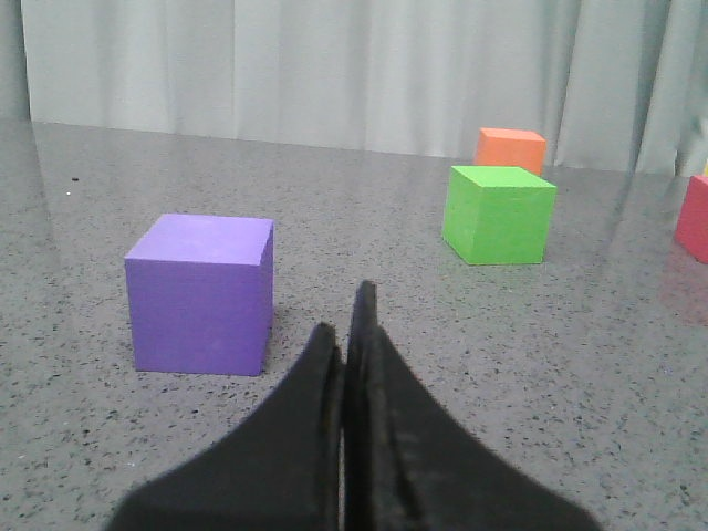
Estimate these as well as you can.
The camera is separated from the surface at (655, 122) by 71.6 cm.
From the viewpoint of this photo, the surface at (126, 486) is 19.9 cm away.
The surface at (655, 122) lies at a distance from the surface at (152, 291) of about 69.8 cm.
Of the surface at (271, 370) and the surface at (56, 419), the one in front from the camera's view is the surface at (56, 419).
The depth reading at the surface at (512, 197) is 39.2 cm.
